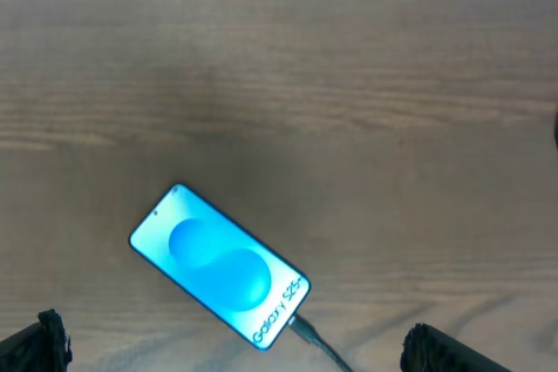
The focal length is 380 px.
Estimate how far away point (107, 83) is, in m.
0.391
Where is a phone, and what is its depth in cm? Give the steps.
Location: (202, 250)
Opposite edges: (151, 210), (290, 318)
Size in the image = √((290 - 151)² + (318 - 210)²) = 176 px
Physical size ≈ 15.6 cm
Distance from the camera = focal length · physical size / size in the image = 380 · 15.6 / 176 = 33.7 cm
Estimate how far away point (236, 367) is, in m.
0.324
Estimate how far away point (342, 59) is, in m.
0.416
